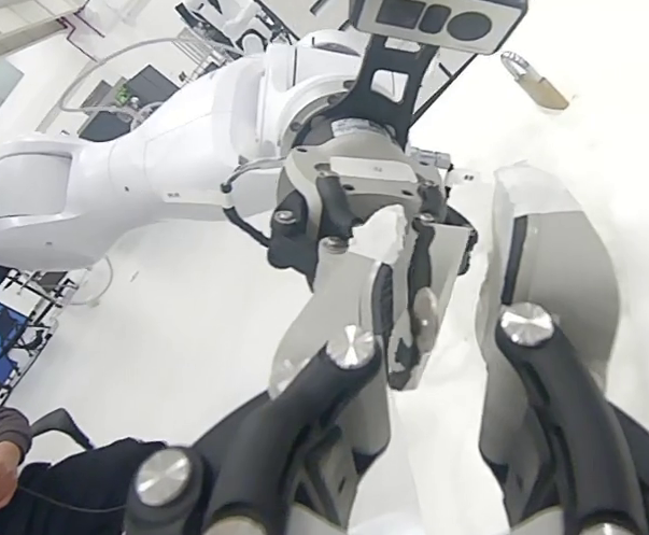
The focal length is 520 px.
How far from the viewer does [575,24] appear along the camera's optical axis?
1.449 ft

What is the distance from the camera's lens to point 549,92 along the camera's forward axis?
0.389 meters

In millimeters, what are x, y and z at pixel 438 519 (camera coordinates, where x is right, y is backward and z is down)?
(66, -297, 143)

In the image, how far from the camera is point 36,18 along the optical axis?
5.446 metres

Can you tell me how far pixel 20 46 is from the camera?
5.408 m

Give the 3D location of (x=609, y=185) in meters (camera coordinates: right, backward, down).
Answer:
(0.185, -0.306, -0.052)

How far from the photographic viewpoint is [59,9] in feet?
18.125

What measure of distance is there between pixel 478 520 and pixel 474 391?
7.4 cm

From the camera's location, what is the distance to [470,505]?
281 millimetres

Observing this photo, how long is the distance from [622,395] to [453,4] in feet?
0.653

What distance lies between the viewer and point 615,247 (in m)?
0.279

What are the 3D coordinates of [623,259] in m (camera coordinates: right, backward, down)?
(0.170, -0.271, -0.003)

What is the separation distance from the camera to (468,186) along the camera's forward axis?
44.2 cm

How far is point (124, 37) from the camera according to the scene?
5.581 metres
